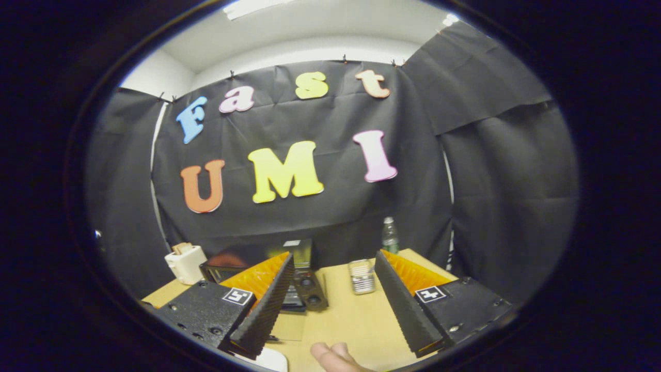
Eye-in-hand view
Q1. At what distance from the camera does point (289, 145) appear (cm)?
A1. 79.6

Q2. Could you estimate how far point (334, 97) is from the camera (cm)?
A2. 83.2

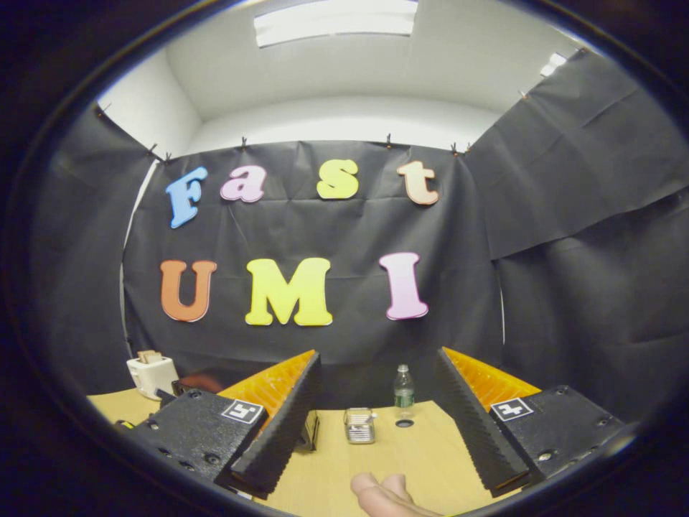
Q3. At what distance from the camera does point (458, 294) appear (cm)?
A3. 89.6

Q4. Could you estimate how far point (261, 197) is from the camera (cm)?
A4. 100.3

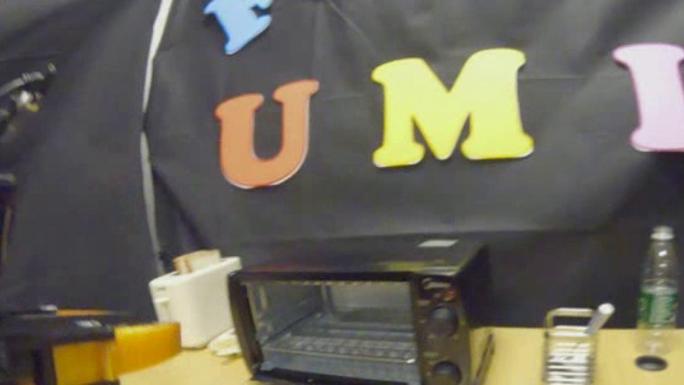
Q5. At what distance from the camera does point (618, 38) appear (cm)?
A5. 71.2

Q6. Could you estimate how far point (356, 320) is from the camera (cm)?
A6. 67.5

